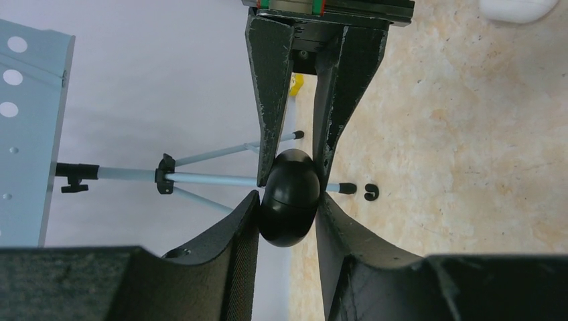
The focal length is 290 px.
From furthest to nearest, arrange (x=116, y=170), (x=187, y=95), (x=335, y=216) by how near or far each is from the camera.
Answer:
(x=187, y=95)
(x=116, y=170)
(x=335, y=216)

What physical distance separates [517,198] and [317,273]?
0.40m

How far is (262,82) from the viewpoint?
0.13 meters

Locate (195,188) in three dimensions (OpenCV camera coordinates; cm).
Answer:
(-21.4, 6.4, 66.7)

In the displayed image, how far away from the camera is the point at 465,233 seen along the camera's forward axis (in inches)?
11.81

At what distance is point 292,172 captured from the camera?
0.12 metres

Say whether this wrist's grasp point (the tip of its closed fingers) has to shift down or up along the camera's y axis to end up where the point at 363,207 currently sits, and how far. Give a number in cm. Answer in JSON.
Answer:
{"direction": "down", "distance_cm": 5.5}

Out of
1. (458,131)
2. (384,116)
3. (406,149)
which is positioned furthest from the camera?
(384,116)

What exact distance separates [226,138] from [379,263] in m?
0.67

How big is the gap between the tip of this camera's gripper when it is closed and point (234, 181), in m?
0.34

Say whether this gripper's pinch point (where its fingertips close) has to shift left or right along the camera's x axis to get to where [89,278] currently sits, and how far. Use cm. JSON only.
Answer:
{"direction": "left", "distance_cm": 2.2}

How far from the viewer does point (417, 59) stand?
38.1 cm

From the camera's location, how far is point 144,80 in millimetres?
649

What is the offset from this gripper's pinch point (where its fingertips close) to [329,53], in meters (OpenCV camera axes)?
(0.022, -0.076, 0.005)

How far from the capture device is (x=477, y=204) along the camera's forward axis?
291 mm

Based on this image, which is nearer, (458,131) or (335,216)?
(335,216)

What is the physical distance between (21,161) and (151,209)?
27.5 centimetres

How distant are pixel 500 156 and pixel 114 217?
662 mm

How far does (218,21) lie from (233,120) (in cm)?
25.5

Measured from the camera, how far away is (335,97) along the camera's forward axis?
137 mm

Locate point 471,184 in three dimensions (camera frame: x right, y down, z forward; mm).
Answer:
(190, 25, 297)

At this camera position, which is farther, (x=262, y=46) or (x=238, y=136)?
(x=238, y=136)

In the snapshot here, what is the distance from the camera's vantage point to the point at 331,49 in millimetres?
150

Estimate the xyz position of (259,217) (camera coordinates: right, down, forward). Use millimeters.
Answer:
(-12, 24, 123)

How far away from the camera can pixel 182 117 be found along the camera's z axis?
673 millimetres

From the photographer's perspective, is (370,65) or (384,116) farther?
(384,116)

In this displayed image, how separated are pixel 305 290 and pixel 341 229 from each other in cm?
58.6
